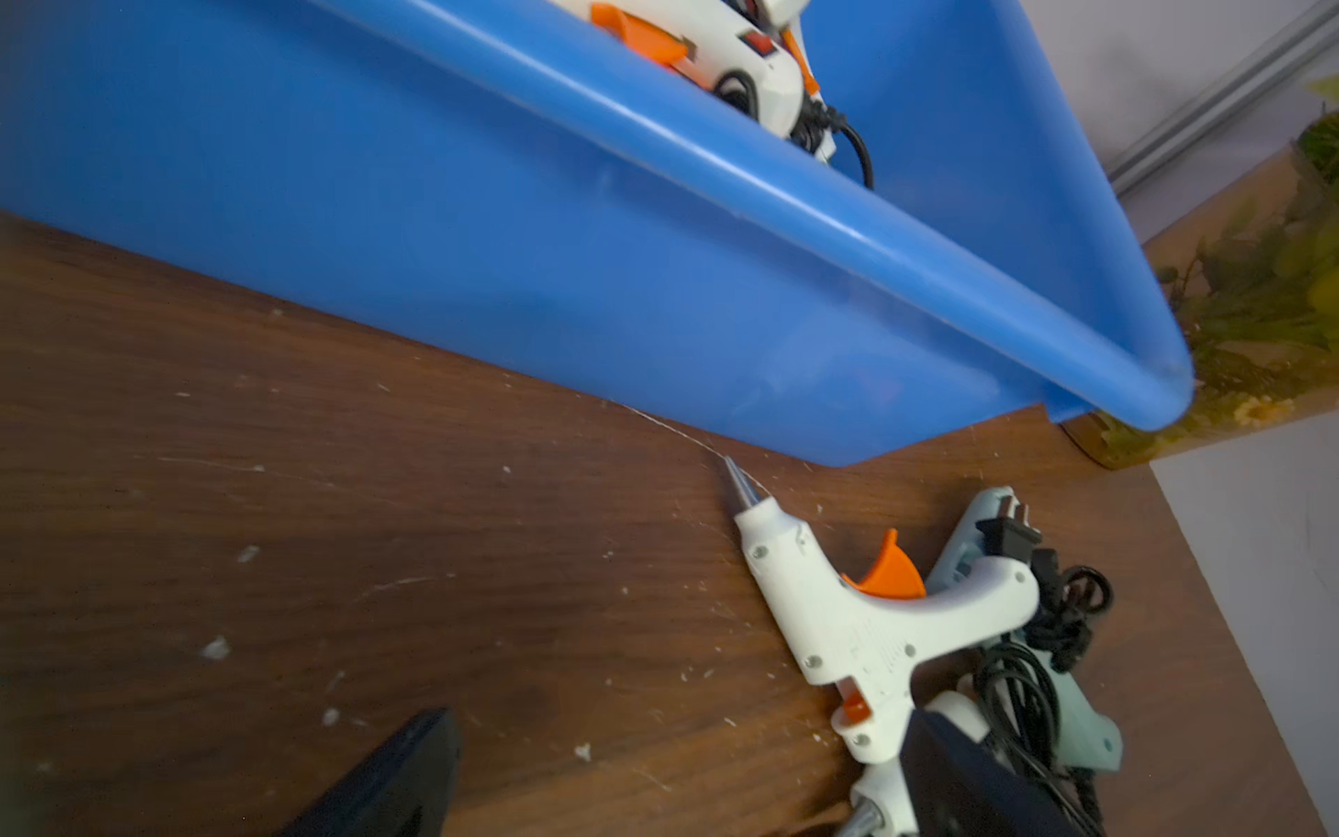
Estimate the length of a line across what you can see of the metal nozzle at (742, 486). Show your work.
True span ≈ 2.2 cm
Endpoints: (729, 458), (752, 506)
Span in the image = √((752 - 729)² + (506 - 458)²) = 53 px
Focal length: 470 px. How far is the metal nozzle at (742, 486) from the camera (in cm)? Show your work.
Distance from the camera = focal length · true span / span in the image = 470 · 2.2 / 53 = 19.5 cm
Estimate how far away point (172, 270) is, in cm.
15.0
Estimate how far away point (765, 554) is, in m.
0.189
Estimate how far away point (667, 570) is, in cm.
18.7
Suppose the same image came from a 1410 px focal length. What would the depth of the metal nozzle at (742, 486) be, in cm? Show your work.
Distance from the camera = focal length · true span / span in the image = 1410 · 2.2 / 53 = 58.5 cm
